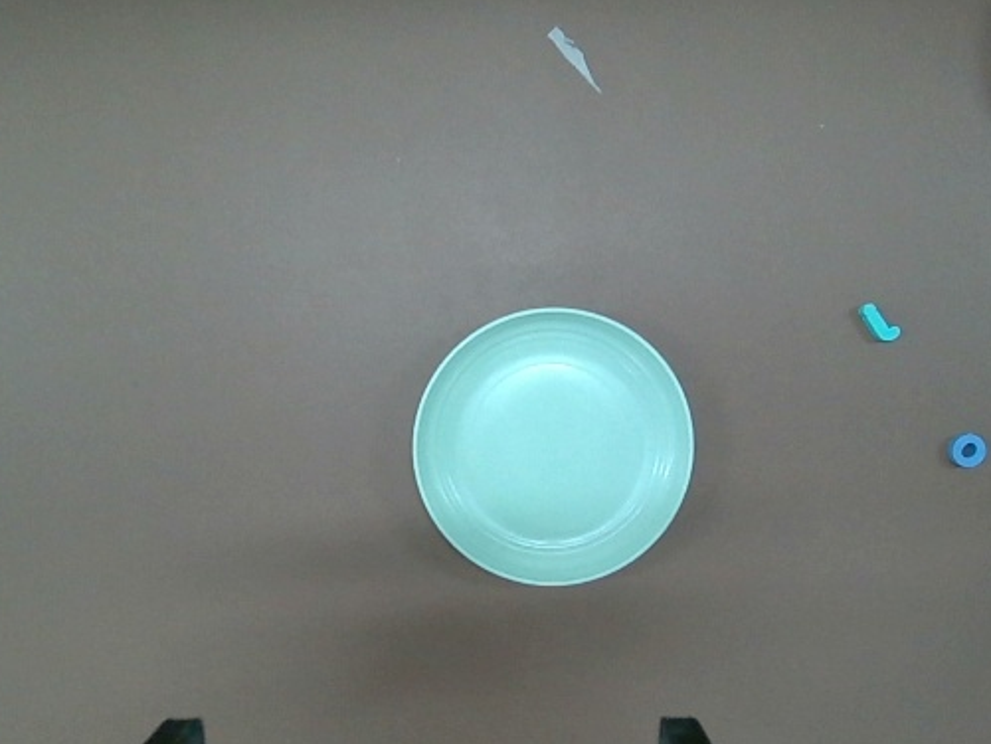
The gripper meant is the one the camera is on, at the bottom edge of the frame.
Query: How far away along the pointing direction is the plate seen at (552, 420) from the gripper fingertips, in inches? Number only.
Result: 15.8
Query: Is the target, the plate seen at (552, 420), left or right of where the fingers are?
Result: right
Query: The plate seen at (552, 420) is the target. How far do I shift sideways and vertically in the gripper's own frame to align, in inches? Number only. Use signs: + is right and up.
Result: [2.4, 1.7]
